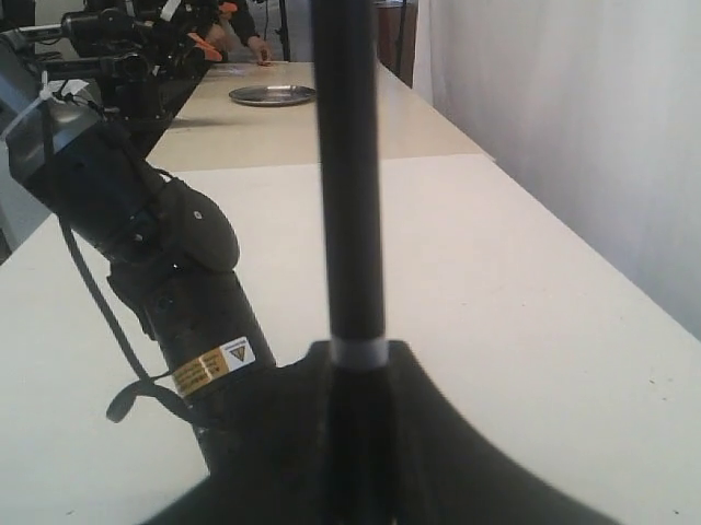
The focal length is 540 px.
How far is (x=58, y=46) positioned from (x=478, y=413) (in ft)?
4.068

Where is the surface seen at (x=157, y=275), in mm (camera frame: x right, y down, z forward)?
(-109, 21, 308)

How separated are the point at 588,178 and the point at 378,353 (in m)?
0.850

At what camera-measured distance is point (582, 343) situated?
0.517 m

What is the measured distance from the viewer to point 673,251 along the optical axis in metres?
0.664

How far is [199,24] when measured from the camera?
4.399 feet

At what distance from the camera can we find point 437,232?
752 mm

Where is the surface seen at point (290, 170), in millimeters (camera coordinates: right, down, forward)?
(-110, -130, 1015)

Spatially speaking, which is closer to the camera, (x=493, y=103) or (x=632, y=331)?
(x=632, y=331)

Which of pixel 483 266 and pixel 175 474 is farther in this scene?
pixel 483 266

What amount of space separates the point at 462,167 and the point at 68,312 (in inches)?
27.58

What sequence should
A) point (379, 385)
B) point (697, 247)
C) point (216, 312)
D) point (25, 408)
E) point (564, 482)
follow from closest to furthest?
1. point (379, 385)
2. point (216, 312)
3. point (564, 482)
4. point (25, 408)
5. point (697, 247)

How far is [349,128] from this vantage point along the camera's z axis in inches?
3.38

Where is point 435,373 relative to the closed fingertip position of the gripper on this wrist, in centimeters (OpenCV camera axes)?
(7.5, 8.6, 36.1)

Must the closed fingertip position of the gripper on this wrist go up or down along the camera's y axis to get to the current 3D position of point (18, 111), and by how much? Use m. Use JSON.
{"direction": "up", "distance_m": 0.101}

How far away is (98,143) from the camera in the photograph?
29.3cm

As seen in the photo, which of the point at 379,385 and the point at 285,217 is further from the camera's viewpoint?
the point at 285,217

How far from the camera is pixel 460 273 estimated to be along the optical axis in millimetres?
643

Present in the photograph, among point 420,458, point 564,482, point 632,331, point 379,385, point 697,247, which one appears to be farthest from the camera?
point 697,247

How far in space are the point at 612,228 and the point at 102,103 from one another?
1124mm

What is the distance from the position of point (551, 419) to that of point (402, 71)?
79.17 inches

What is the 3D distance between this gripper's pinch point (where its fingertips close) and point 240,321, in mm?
204

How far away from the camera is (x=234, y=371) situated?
0.295 metres

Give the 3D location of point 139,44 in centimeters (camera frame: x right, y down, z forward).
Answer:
(-46.9, -43.5, 121.6)

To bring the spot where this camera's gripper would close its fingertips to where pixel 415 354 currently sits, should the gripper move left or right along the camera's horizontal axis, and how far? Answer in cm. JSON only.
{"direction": "right", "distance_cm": 6.1}

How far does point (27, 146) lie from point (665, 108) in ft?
2.252

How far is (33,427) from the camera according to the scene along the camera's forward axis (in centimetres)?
43.2
